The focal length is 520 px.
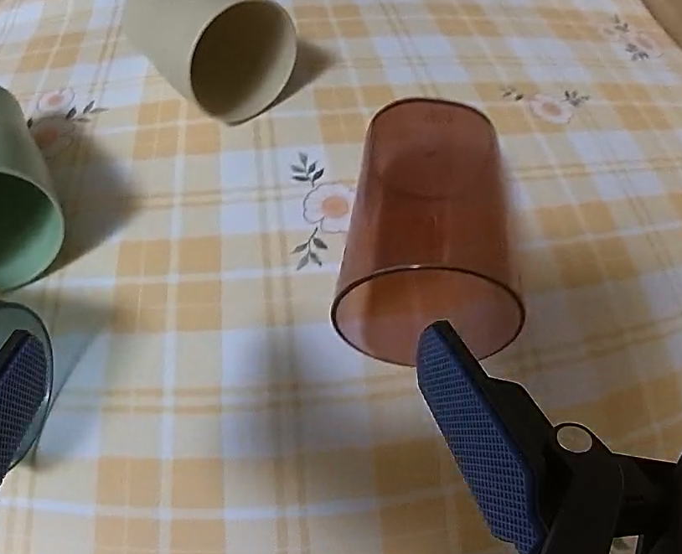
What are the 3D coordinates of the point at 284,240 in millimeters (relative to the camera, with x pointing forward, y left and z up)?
(233, 25, 16)

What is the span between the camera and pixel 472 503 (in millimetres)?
178

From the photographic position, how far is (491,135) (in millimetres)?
200

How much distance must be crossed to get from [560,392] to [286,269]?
0.13 m

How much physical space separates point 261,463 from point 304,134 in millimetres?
169

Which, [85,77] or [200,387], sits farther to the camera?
[85,77]

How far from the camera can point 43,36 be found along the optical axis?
0.32 m

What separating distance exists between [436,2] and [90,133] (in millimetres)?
274

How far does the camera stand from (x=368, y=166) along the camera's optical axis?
0.655 feet

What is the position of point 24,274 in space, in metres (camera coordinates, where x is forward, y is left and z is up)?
(0.206, 0.143, -0.002)

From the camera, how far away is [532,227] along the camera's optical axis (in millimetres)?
246

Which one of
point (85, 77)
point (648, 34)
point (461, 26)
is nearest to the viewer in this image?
point (85, 77)

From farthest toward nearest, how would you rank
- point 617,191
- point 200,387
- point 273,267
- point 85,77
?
point 85,77 → point 617,191 → point 273,267 → point 200,387

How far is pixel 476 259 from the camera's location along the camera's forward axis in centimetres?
15.4

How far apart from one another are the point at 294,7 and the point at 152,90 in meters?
0.13

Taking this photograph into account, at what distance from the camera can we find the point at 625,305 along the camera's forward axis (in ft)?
0.74

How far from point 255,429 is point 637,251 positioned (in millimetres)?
207

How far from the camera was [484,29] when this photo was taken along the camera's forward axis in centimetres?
34.1

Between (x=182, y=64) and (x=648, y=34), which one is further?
(x=648, y=34)

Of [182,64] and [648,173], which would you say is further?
[648,173]

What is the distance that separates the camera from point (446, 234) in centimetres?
16.0

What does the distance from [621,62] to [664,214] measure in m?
0.15

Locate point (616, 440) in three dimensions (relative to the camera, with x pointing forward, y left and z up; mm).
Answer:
(192, -120, -72)
